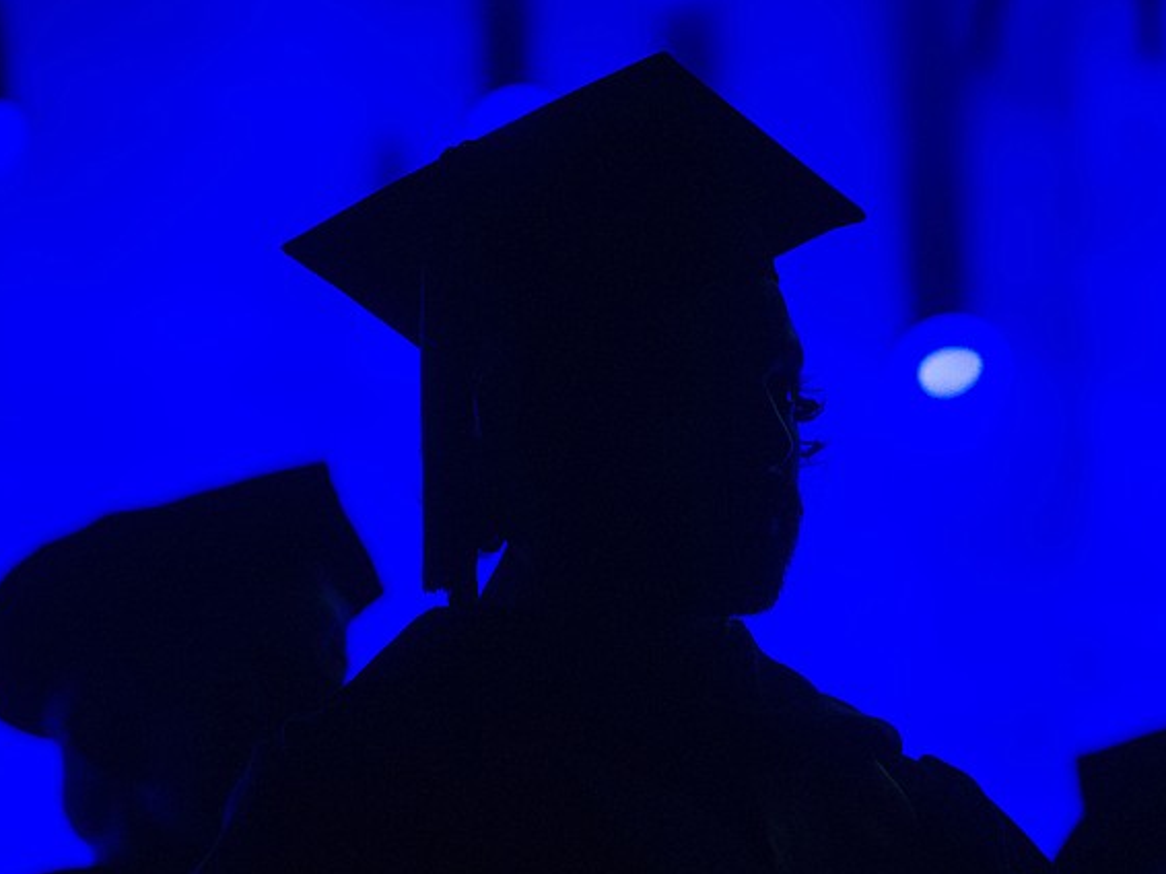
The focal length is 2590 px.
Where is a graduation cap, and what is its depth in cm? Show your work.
Position in the image: (559, 248)
Edges: (419, 347), (748, 120)
Span in pixels = sqrt((748 - 419)^2 + (347 - 120)^2) = 400 px
Physical span: about 18.5 cm
Distance = focal length * physical span / span in pixels = 2590 * 18.5 / 400 = 119.8 cm
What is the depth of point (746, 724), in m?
1.130
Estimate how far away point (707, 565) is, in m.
1.134
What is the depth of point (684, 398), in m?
1.139
